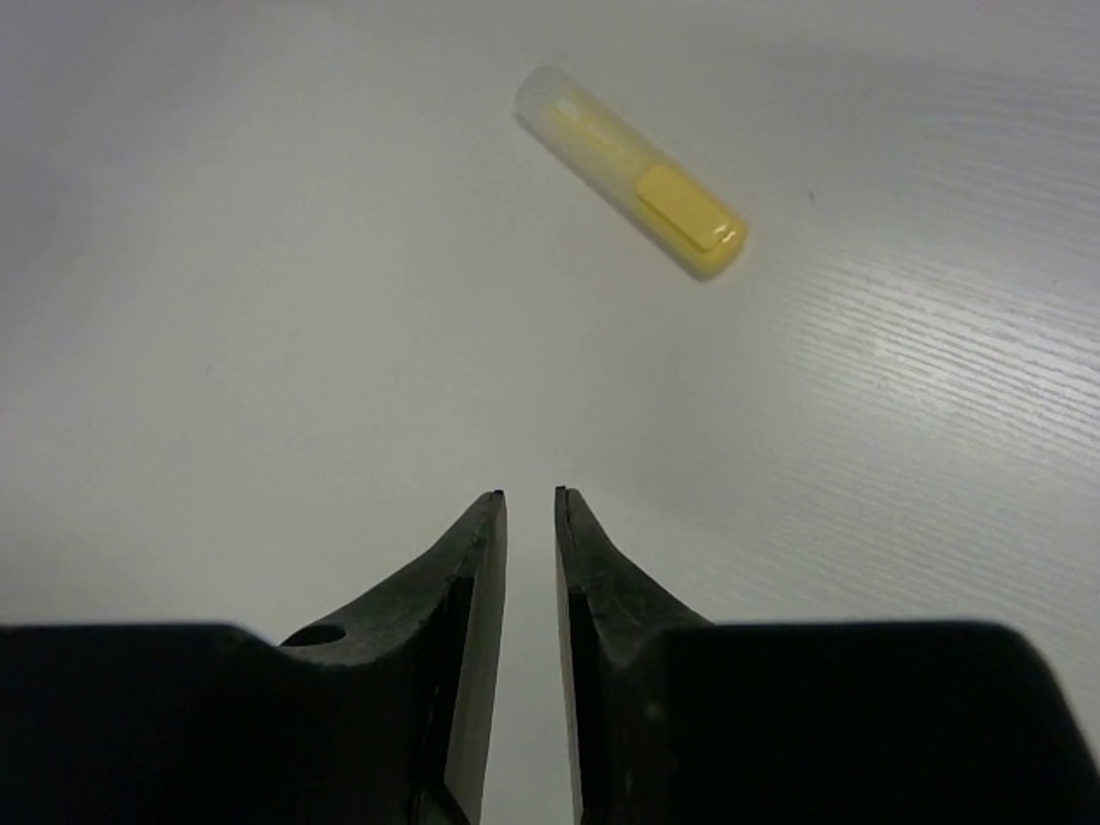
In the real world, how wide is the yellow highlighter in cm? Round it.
3
